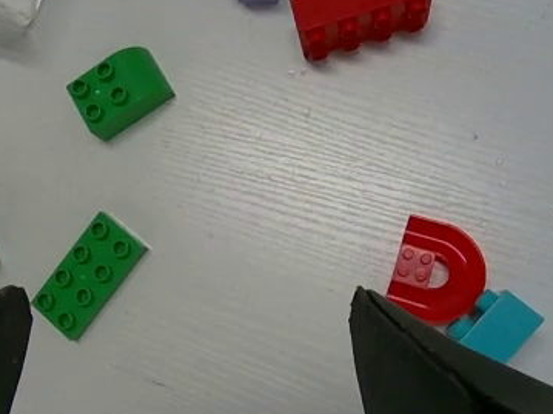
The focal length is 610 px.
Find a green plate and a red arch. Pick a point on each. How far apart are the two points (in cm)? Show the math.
Green plate: at (90, 274), depth ≈ 32.0 cm
Red arch: at (438, 271), depth ≈ 28.1 cm
Gap across the image ≈ 17.0 cm
Depth gap = 32.0 - 28.1 = 3.9 cm
Straight-line distance = sqrt(gap across the image^2 + depth gap^2) = sqrt(17.0^2 + 3.9^2) = 17.4 cm
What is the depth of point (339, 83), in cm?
30.8
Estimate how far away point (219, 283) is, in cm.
31.1
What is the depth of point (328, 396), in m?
0.29
